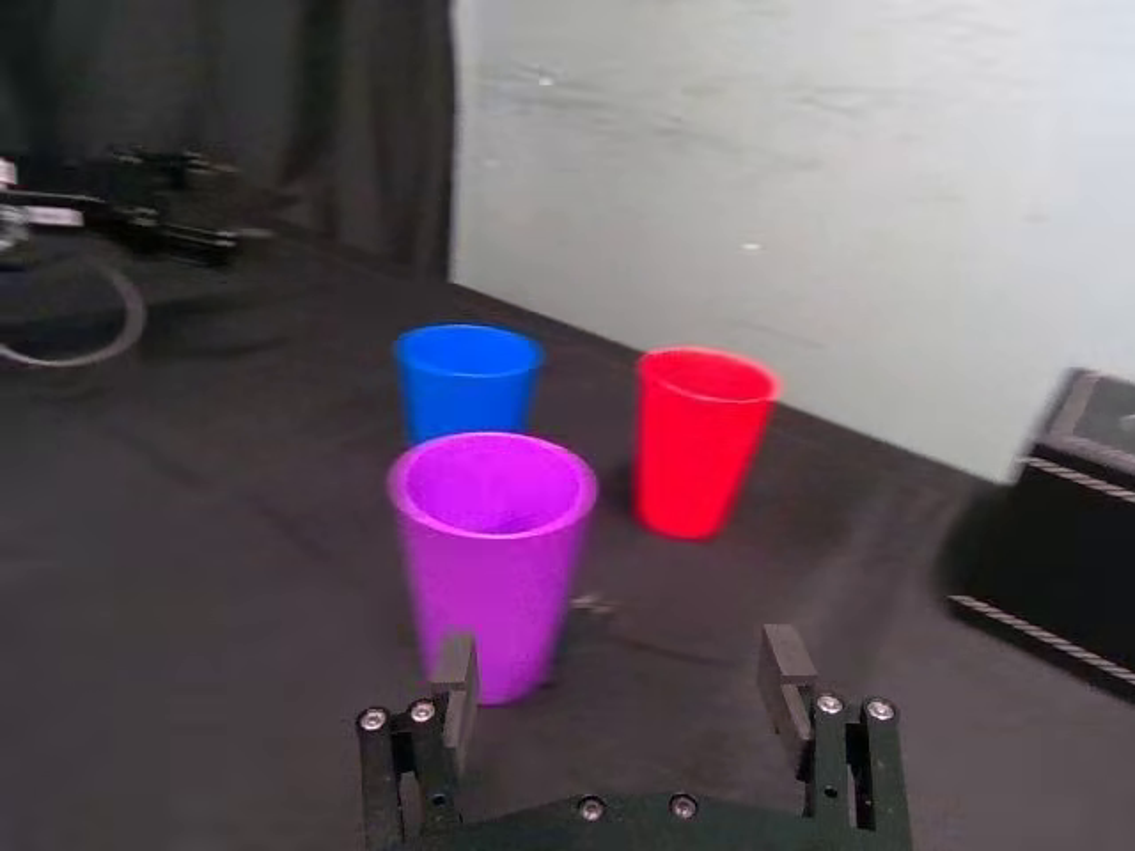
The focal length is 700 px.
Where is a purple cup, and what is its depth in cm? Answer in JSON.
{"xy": [493, 559], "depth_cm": 20.5}
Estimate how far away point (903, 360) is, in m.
0.732
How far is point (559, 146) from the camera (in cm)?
89.7
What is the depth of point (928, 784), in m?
0.239
